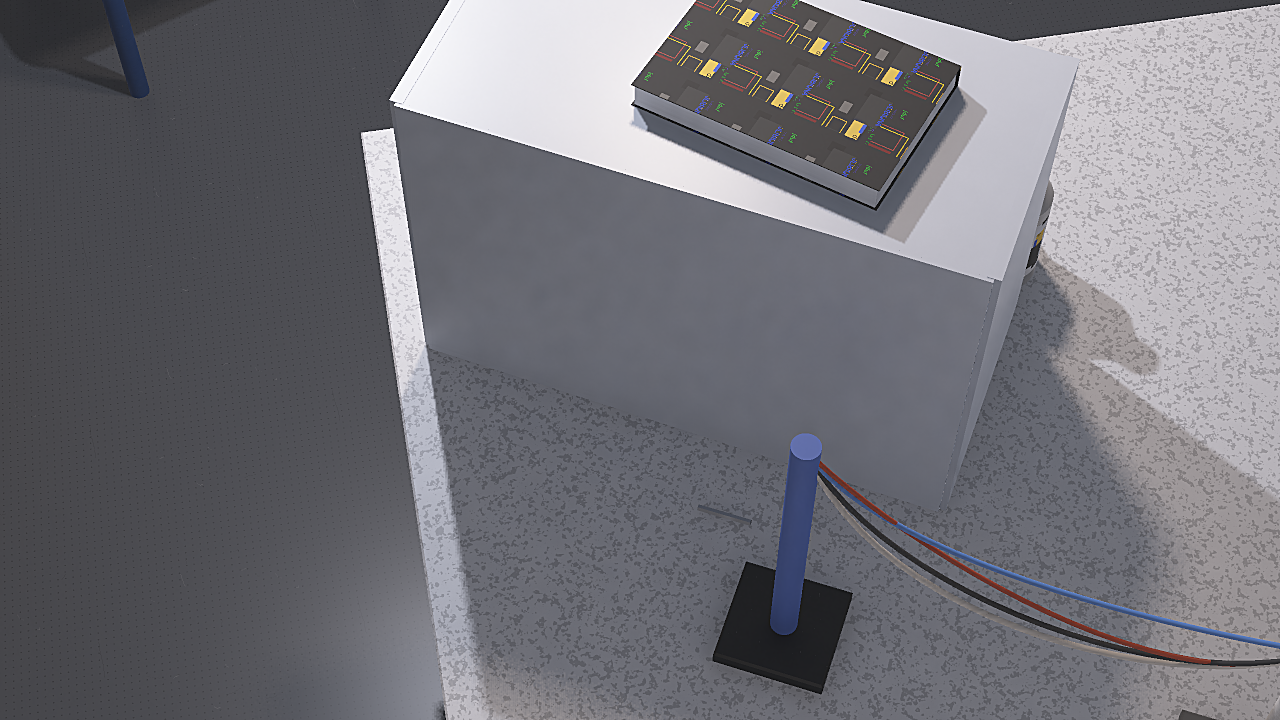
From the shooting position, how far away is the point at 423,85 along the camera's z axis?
1.578 metres

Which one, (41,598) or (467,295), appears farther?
(41,598)

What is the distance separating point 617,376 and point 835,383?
21.0 cm

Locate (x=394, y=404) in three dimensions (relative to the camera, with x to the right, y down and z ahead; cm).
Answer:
(-31.5, 5.7, 260.1)

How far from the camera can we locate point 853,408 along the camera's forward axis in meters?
1.662

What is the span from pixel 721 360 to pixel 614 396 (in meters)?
0.142

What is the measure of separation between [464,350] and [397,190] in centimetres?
21.2

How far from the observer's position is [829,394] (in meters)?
1.658

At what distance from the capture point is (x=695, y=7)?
1594mm

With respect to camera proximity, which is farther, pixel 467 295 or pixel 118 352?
pixel 118 352

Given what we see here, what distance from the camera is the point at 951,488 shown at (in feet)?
5.626

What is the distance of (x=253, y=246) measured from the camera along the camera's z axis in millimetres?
2747

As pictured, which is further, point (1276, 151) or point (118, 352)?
point (118, 352)

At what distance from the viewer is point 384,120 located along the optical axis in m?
2.876

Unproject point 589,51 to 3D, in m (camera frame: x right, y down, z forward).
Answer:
(-0.040, -0.243, 1.599)

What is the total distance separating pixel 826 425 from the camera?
1696mm

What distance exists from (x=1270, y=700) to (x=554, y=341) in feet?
2.167

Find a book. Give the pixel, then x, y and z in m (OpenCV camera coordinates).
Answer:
[799,91], at (0.121, -0.204, 1.544)
